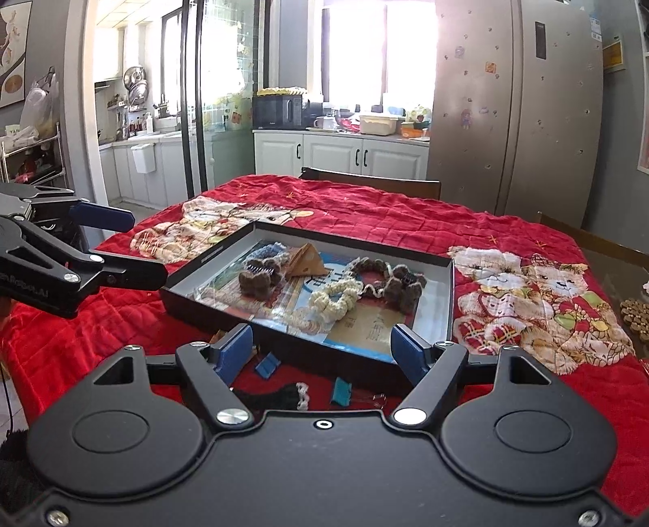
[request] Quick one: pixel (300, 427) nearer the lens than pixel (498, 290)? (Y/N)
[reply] Y.
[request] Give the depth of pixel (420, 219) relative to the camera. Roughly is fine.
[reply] 60 centimetres.
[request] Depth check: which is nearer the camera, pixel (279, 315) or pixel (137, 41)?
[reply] Pixel (279, 315).
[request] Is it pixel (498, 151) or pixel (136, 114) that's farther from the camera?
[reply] Pixel (136, 114).
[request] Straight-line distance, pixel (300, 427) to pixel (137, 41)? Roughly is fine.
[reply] 457 centimetres.
